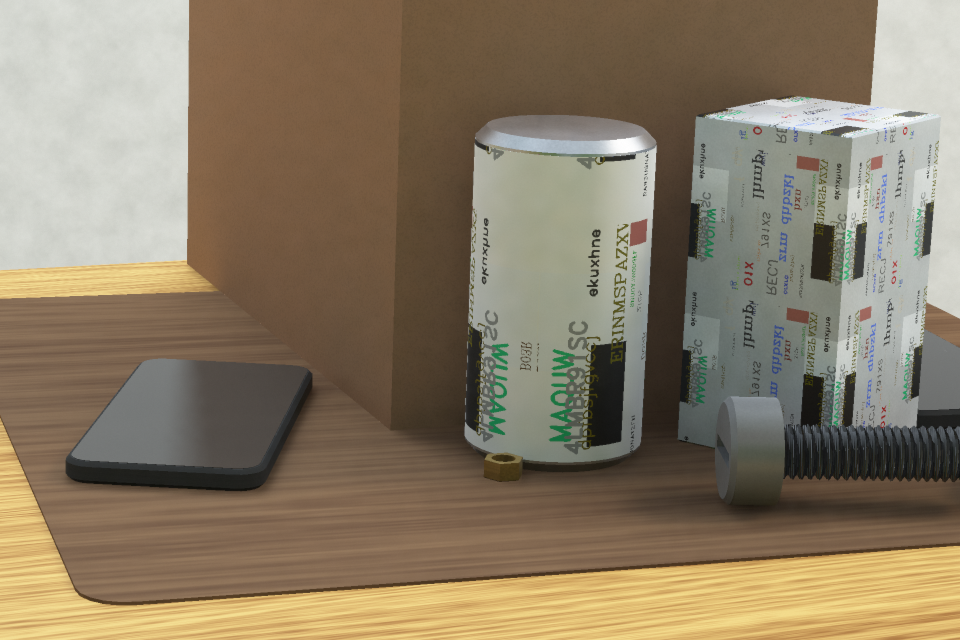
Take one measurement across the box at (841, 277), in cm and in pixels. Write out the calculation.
True span ≈ 9.6 cm
Edge pixels: (687, 268), (927, 282)
Apparent span = √((927 − 687)² + (282 − 268)²) = 240 px
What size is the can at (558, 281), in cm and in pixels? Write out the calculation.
True span ≈ 13.2 cm
Edge pixels: (548, 471), (567, 115)
Apparent span = √((567 − 548)² + (471 − 115)²) = 357 px
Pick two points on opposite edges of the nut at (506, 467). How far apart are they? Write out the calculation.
True span ≈ 1.3 cm
Edge pixels: (484, 467), (521, 467)
Apparent span = 521 − 484 = 37 px
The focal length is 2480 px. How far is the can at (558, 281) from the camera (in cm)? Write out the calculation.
Depth = focal length × true span ÷ apparent span = 2480 × 13.2 ÷ 357 = 91.7 cm
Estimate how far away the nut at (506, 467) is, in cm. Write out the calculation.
Depth = focal length × true span ÷ apparent span = 2480 × 1.3 ÷ 37 = 87.1 cm
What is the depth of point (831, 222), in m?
0.889
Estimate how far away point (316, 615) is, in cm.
75.2
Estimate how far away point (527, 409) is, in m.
0.892
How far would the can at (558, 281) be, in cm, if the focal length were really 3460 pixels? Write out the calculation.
Depth = focal length × true span ÷ apparent span = 3460 × 13.2 ÷ 357 = 127.9 cm
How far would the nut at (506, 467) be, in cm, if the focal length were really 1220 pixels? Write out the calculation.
Depth = focal length × true span ÷ apparent span = 1220 × 1.3 ÷ 37 = 42.9 cm
